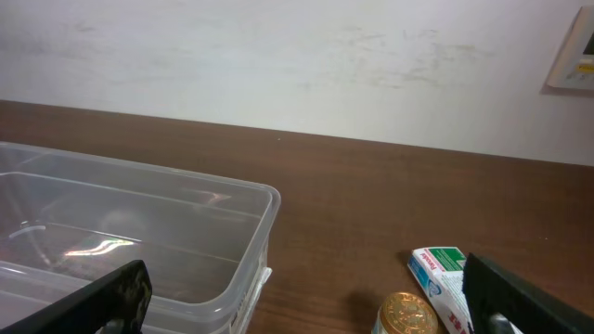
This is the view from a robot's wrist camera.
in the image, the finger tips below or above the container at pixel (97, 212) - below
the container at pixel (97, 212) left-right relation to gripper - left
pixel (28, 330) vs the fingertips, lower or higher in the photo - lower
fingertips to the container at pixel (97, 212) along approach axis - 20.7 cm
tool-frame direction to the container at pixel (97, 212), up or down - down
